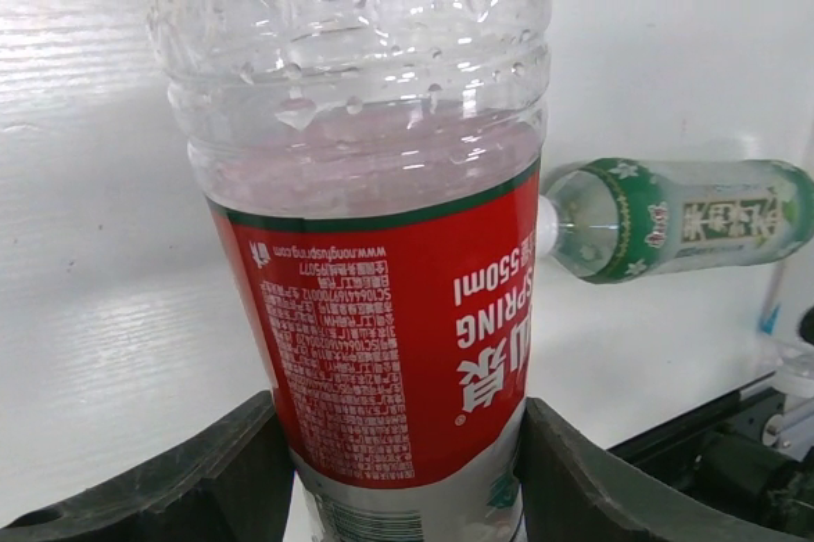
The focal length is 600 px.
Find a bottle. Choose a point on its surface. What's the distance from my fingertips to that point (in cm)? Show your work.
Where the fingertips would meet: pixel (406, 406), depth ~ 14.9 cm
Bottle: pixel (639, 218), depth ~ 28.7 cm
Ahead = object depth - fingertip depth = 28.7 - 14.9 = 13.8 cm
Right of the fingertips ~ 10.7 cm
Down from the fingertips ~ -7.4 cm
Total distance = sqrt(ahead**2 + right**2 + down**2) = sqrt(13.8**2 + 10.7**2 + (-7.4)**2) = 19.0 cm
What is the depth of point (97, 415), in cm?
24.8
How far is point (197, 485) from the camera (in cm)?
8.7
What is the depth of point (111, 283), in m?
0.236
